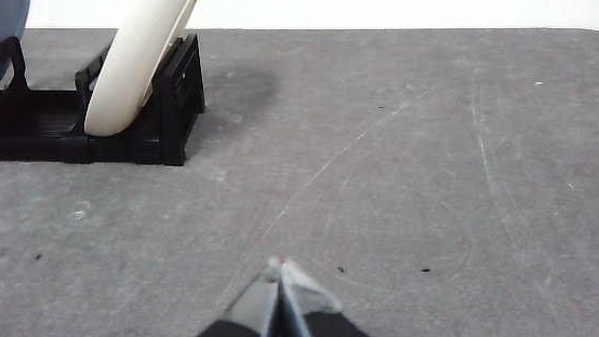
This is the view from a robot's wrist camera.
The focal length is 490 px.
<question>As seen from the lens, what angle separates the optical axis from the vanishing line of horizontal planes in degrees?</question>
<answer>32 degrees</answer>
